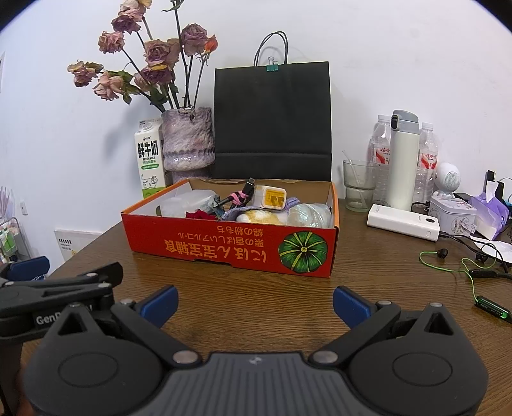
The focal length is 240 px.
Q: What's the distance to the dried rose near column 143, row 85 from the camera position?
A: about 448 mm
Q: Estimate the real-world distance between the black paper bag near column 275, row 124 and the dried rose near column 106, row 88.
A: about 382 mm
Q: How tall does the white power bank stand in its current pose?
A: about 29 mm
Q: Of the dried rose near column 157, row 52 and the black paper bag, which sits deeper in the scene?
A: the black paper bag
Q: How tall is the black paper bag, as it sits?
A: about 310 mm
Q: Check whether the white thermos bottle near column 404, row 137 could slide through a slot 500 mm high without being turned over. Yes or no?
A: yes
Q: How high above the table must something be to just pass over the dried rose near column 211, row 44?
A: about 361 mm
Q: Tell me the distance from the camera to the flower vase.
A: about 497 mm
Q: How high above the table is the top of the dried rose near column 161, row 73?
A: about 328 mm
